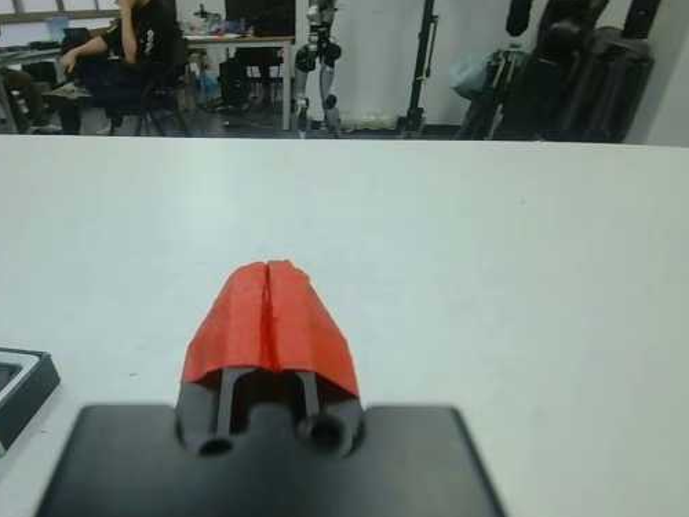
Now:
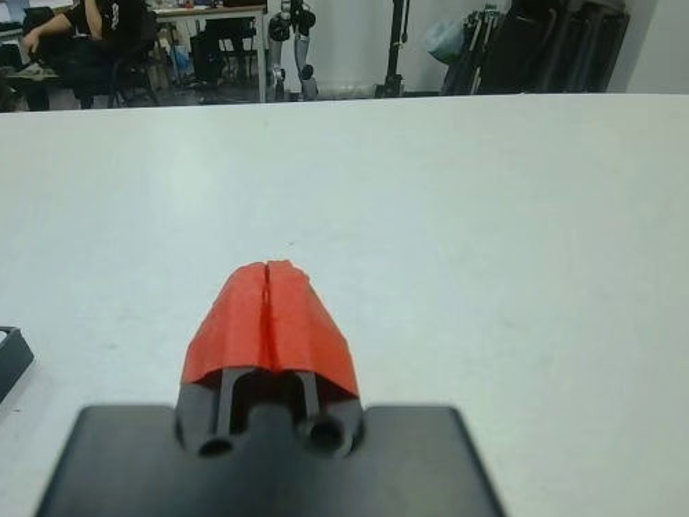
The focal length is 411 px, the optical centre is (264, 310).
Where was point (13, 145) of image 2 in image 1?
[48, 167]
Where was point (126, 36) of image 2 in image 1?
[158, 60]
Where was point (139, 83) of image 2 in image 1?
[168, 105]
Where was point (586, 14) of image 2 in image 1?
[610, 57]
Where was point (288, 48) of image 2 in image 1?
[313, 78]
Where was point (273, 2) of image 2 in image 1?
[301, 33]
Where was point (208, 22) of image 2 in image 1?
[238, 50]
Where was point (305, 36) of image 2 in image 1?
[330, 67]
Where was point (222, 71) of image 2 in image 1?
[248, 96]
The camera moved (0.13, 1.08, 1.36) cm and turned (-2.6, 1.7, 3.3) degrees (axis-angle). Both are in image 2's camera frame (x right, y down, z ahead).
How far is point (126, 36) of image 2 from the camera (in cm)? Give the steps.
Match in image 1: (158, 60)
Lens distortion: small
Without the rotation = (158, 60) rotated by (2.6, -1.7, -3.3) degrees = (126, 39)
Disparity in y = 39 - 36 = 3 px, too small to triangulate
Estimated depth ≈ 206.5 cm
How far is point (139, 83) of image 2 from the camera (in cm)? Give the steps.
Match in image 1: (168, 105)
Lens distortion: small
Without the rotation = (168, 105) rotated by (2.6, -1.7, -3.3) degrees = (140, 86)
Disparity in y = 86 - 83 = 3 px, too small to triangulate
Estimated depth ≈ 233.8 cm
